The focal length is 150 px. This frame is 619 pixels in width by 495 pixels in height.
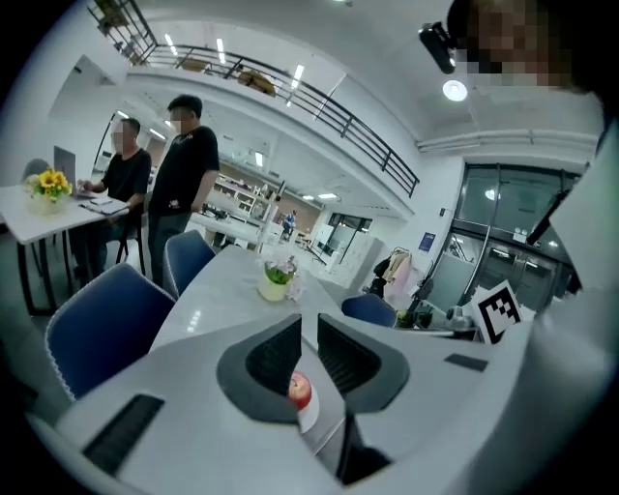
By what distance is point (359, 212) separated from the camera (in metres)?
5.324

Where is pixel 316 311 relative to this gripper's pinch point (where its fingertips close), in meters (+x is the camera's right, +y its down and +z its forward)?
(0.030, 0.250, 0.511)

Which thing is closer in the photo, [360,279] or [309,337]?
[309,337]

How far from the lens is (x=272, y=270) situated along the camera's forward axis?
0.551m

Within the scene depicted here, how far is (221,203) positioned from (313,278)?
2125 mm

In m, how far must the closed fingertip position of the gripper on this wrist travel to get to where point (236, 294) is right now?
0.482

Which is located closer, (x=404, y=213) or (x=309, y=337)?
(x=309, y=337)

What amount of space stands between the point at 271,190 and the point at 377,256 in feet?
11.286

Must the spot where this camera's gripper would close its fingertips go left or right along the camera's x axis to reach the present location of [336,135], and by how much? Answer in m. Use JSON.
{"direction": "right", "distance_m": 0.500}

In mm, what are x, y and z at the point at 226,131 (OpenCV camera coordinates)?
(-2073, -2899, 2877)

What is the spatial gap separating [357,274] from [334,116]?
396.6 cm

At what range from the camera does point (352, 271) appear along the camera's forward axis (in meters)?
4.203

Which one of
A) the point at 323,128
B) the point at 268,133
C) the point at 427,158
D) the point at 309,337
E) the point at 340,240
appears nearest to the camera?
the point at 309,337

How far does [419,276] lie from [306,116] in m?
3.853

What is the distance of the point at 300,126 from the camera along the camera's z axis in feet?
6.950

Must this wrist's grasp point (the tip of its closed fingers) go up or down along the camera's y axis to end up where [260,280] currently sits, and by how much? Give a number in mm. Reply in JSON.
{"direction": "down", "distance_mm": 97}

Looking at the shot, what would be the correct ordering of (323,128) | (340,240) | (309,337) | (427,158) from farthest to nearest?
(340,240) > (427,158) > (323,128) > (309,337)

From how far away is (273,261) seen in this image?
52.6 centimetres

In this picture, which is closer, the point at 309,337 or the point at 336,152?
the point at 309,337

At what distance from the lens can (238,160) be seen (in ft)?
7.014

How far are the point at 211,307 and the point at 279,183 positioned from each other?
101.67 inches

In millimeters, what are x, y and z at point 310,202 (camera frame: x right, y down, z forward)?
(114, -1809, 6133)

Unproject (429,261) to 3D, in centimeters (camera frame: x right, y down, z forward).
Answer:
(262.2, 36.8, 261.1)

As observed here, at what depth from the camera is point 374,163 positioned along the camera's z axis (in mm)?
2710

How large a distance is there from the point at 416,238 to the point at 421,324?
210.7 cm

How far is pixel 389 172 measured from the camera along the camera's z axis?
10.305 feet

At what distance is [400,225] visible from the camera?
3.772m
